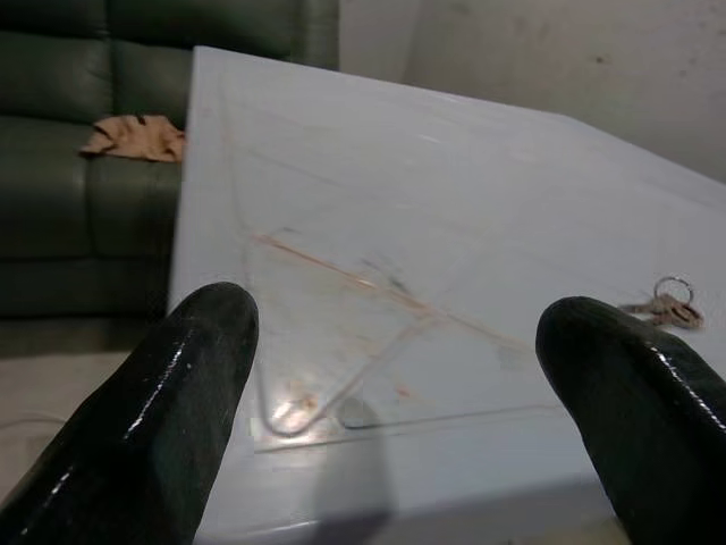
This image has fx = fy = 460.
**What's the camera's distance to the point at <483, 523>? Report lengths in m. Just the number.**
0.153

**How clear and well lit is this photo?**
It's rather dim and a little blurry.

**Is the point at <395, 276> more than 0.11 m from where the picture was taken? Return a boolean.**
True

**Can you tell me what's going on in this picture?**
Two dark gripper fingers reach over a pale, stained tabletop with a small object with a metal ring on it, and a dark green sofa stands in the background.

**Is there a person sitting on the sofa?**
No, nobody can be seen on the sofa.

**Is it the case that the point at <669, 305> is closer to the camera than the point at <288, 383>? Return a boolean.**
False

